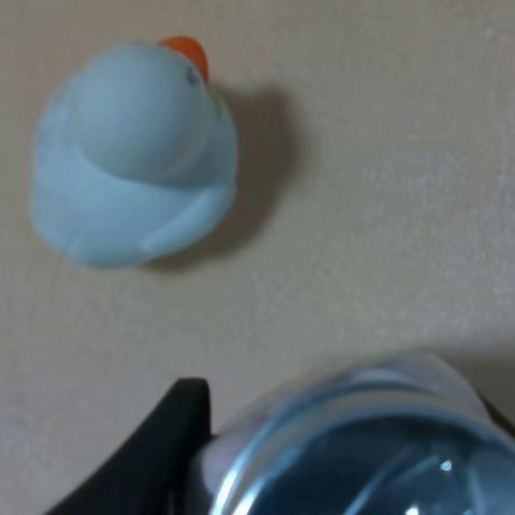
the duck measured width (centimeters) = 4.9
